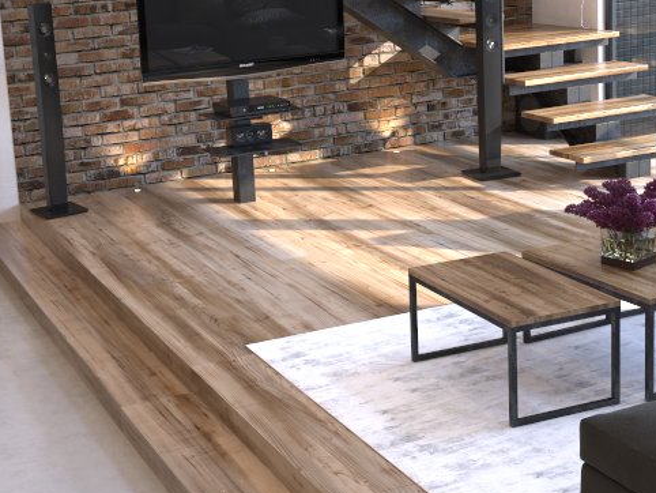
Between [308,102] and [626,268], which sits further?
[308,102]

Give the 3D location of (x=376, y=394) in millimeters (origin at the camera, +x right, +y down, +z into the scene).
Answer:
(159, 497, 4167)

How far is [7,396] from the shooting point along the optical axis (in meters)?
4.78

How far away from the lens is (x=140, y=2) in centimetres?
619

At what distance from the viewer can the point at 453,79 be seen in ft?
27.1

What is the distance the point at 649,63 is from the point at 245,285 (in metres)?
3.43

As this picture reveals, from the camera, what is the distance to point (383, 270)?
5.54 m

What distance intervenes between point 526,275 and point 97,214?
325cm

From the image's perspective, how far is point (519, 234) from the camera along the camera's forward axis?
6015 millimetres

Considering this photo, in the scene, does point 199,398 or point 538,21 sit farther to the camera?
point 538,21

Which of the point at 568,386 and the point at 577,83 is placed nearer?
the point at 568,386

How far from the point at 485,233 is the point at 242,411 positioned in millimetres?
2332

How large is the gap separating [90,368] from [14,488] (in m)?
0.82

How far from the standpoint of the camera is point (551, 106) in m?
7.63

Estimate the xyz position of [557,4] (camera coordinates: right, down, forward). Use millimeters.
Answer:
(1524, -1615, 8148)

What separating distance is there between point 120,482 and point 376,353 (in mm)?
1072

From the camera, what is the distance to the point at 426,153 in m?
7.98

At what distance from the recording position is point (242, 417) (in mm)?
4033

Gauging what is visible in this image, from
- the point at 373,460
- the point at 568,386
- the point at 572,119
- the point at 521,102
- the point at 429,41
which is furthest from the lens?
the point at 521,102

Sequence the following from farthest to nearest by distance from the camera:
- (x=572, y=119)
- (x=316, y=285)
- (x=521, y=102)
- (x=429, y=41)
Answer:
1. (x=521, y=102)
2. (x=429, y=41)
3. (x=572, y=119)
4. (x=316, y=285)

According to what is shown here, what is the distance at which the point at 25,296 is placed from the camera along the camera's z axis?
5.84 m

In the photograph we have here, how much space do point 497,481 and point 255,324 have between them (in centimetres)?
160

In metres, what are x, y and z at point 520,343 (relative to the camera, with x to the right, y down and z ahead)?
(0.70, 0.35, 4.58)
